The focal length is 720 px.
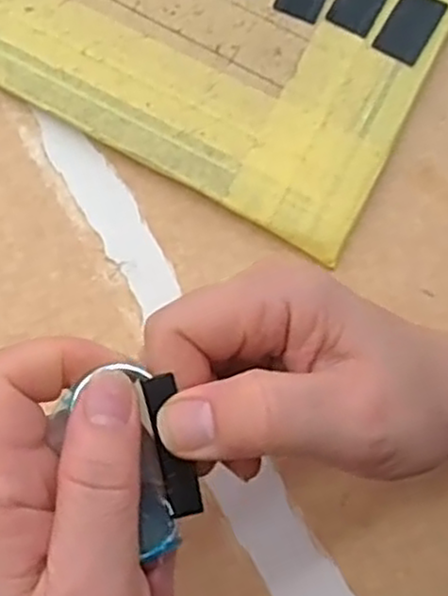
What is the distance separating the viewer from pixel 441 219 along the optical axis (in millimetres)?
360

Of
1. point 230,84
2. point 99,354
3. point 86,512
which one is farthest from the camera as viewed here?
point 230,84

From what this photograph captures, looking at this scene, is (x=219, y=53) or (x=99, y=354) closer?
(x=99, y=354)

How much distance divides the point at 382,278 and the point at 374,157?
5.9 centimetres

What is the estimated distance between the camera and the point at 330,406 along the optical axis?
8.46 inches

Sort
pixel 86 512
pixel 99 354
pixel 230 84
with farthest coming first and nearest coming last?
pixel 230 84 → pixel 99 354 → pixel 86 512

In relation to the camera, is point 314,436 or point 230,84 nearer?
point 314,436

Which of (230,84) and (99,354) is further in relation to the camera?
(230,84)

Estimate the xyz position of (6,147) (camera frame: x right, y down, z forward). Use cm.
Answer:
(-10.9, -7.5, 34.2)

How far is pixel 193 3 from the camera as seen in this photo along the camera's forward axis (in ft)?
1.187

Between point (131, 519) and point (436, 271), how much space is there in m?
0.210

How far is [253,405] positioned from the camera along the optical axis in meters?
0.206

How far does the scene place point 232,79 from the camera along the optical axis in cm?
35.4

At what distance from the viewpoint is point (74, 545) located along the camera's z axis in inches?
7.72

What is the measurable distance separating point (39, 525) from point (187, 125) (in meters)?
0.210

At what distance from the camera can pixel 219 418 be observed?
8.29 inches

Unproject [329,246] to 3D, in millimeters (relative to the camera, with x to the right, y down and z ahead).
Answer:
(48, -25, 342)

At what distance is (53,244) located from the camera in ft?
1.097

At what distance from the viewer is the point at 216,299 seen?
0.229 meters

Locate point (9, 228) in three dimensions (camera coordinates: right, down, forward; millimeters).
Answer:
(-104, -33, 334)

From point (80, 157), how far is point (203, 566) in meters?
0.195

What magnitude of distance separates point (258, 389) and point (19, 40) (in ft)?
0.776

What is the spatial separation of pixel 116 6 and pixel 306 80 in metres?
0.105
